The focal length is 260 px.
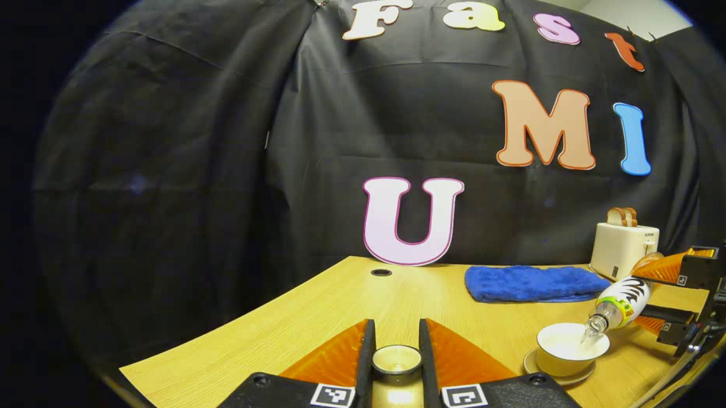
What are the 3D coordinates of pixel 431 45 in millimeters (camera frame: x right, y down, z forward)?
(218, -657, 716)

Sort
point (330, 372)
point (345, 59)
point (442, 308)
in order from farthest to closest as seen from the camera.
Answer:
point (345, 59)
point (442, 308)
point (330, 372)

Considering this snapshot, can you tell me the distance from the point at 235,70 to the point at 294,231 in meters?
0.55

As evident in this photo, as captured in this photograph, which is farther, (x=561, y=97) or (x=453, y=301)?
(x=561, y=97)

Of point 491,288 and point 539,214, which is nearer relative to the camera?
point 491,288

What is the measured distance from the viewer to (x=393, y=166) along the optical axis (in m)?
0.77

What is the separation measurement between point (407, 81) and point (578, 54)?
71.4 cm

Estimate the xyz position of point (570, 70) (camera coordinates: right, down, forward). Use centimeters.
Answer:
(70.3, -56.0, 53.3)

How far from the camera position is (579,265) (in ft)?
1.76

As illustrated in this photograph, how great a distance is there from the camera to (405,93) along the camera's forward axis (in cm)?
74.8

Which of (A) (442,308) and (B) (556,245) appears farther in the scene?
(B) (556,245)

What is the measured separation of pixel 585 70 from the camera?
0.51 meters

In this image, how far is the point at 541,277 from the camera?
0.43 m

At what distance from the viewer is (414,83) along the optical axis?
736 mm

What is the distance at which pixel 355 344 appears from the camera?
106mm

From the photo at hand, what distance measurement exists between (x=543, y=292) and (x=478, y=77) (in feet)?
2.41

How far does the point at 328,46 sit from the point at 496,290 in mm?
1049

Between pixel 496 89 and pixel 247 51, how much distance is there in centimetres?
76.5

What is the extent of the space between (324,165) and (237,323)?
1.940 ft

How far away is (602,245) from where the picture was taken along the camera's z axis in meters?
0.44

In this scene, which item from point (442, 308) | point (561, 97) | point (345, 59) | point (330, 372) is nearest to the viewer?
point (330, 372)

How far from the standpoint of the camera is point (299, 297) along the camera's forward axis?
425 mm

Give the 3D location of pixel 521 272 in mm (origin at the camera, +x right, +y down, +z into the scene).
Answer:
(370, 185, 488)
